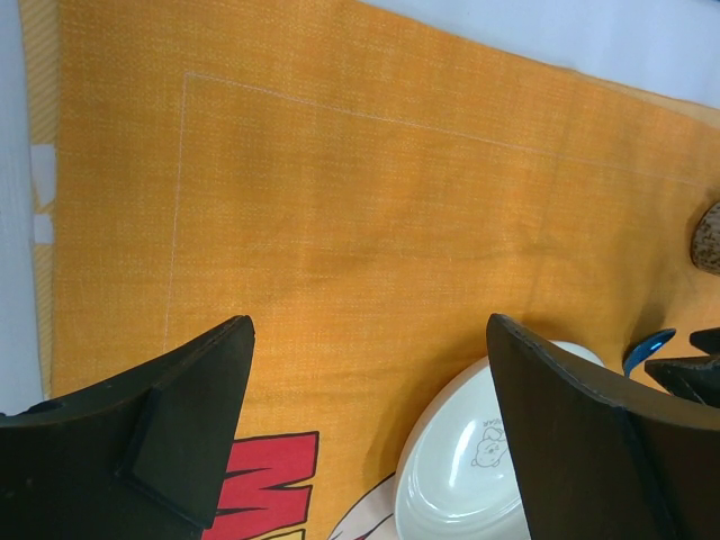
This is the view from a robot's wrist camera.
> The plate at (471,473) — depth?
34.0 centimeters
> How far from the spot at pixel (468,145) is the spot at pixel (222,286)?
15.8 centimeters
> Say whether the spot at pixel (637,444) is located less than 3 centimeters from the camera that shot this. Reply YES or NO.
NO
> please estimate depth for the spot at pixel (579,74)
27.2 centimeters
